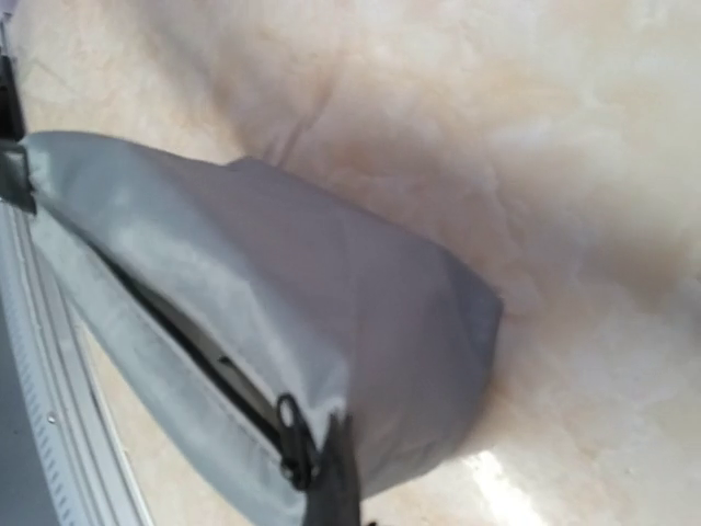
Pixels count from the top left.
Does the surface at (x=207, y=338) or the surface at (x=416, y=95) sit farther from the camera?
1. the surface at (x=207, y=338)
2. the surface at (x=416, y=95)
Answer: 2. the surface at (x=416, y=95)
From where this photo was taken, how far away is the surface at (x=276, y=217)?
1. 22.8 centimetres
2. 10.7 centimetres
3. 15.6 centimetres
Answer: 3. 15.6 centimetres
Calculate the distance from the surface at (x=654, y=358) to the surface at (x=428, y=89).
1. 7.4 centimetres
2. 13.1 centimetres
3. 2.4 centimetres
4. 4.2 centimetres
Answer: 2. 13.1 centimetres
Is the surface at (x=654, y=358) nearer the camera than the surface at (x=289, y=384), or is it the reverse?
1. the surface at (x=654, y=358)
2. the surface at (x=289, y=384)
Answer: 2. the surface at (x=289, y=384)
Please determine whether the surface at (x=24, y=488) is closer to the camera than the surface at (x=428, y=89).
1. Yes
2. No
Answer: 2. No
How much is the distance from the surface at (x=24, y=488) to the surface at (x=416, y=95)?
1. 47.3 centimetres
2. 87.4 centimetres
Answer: 1. 47.3 centimetres
